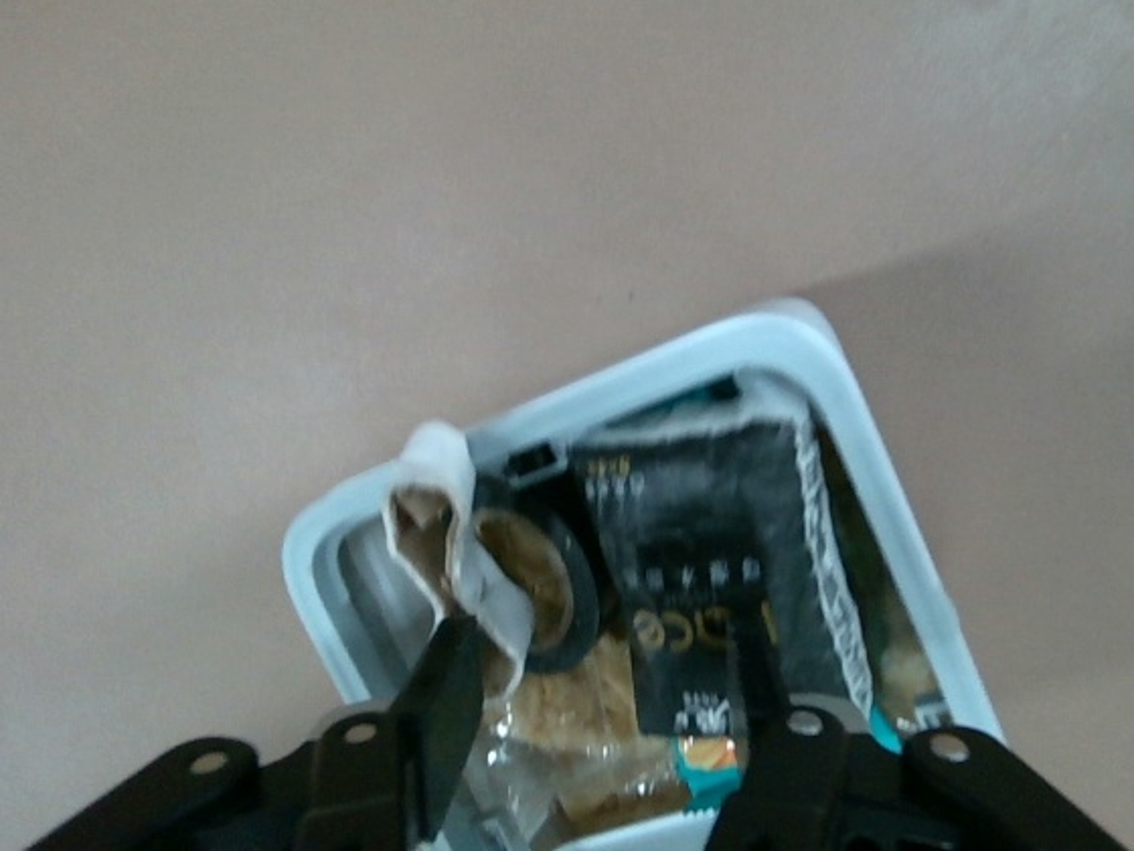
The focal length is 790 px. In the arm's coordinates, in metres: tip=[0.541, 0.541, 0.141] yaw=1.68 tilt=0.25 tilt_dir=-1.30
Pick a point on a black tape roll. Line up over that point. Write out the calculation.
Black tape roll: at (574, 610)
Spot straight below the gripper: (627, 609)
Offset right in the image ≈ -0.010 m
Offset up in the image ≈ 0.002 m
Image right, in the arm's axes = (cos(yaw), sin(yaw)) = (cos(1.68), sin(1.68)) = (-0.109, 0.994)
Image up, in the arm's axes = (-sin(yaw), cos(yaw)) = (-0.994, -0.109)
Move = offset right · image right + offset up · image up = -0.010 · (-0.109, 0.994) + 0.002 · (-0.994, -0.109) = (-0.001, -0.010) m
Goal = tip + move = (0.541, 0.541) + (-0.001, -0.010) = (0.540, 0.531) m
Length of the move = √((-0.001)² + (-0.010)²) = 0.010 m
Already lined up (within 0.02 m)? 0.010 < 0.02, so yes
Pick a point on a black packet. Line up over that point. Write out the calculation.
Black packet: at (701, 537)
Spot straight below the gripper: (627, 609)
Offset right in the image ≈ 0.022 m
Offset up in the image ≈ 0.028 m
Image right, in the arm's axes = (cos(yaw), sin(yaw)) = (cos(1.68), sin(1.68)) = (-0.109, 0.994)
Image up, in the arm's axes = (-sin(yaw), cos(yaw)) = (-0.994, -0.109)
Move = offset right · image right + offset up · image up = 0.022 · (-0.109, 0.994) + 0.028 · (-0.994, -0.109) = (-0.030, 0.019) m
Goal = tip + move = (0.541, 0.541) + (-0.030, 0.019) = (0.511, 0.560) m
Length of the move = √((-0.030)² + 0.019²) = 0.036 m
Already lined up (within 0.02 m)? 0.036 ≥ 0.02, so no
